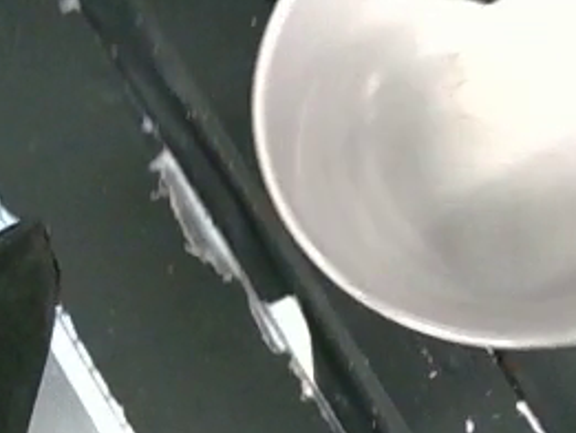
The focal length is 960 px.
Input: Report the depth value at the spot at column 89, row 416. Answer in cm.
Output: Approx. 33.2 cm
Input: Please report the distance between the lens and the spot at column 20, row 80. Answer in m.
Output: Approx. 0.341 m
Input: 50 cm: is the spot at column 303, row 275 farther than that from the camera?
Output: Nope
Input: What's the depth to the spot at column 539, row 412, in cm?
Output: Approx. 33.8 cm
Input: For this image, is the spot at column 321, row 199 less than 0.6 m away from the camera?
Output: Yep
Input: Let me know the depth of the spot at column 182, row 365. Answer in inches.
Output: Approx. 13.1 in
